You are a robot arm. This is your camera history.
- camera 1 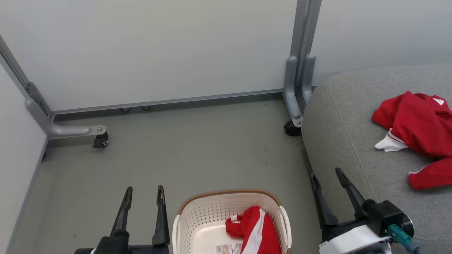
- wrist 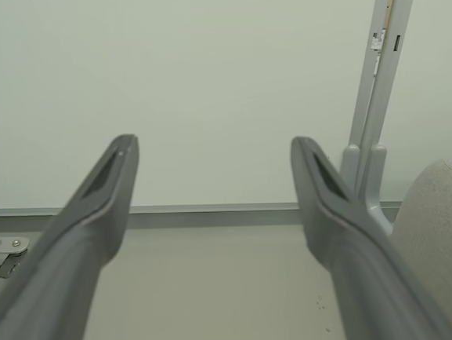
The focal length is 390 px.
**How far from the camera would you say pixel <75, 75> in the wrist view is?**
around 74.2 centimeters

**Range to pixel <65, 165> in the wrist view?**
around 83.2 centimeters

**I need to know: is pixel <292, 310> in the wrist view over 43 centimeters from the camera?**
yes

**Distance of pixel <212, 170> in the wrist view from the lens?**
around 89.6 centimeters

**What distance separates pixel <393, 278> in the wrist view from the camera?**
around 7.1 centimeters

